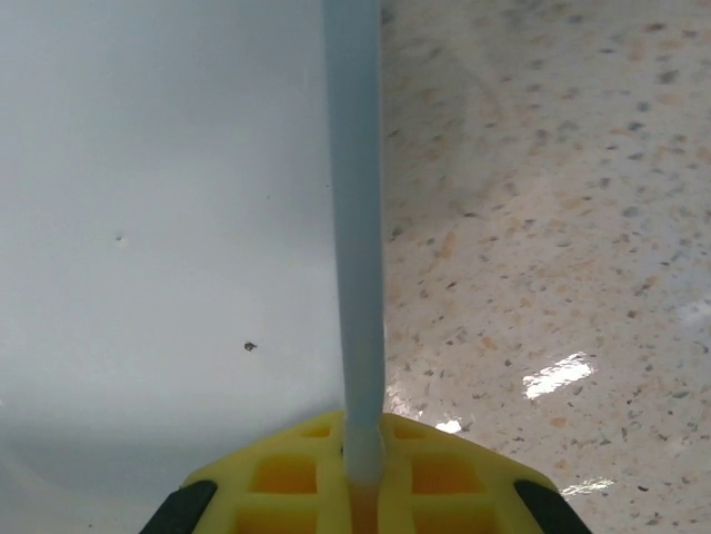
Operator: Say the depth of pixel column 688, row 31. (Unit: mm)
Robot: 100 millimetres
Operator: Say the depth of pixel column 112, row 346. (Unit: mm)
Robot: 140 millimetres
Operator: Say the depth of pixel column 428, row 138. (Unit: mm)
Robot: 113 millimetres
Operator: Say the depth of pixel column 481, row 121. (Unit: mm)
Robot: 111 millimetres
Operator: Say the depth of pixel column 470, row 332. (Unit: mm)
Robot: 131 millimetres
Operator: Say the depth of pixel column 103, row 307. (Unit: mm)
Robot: 136 millimetres
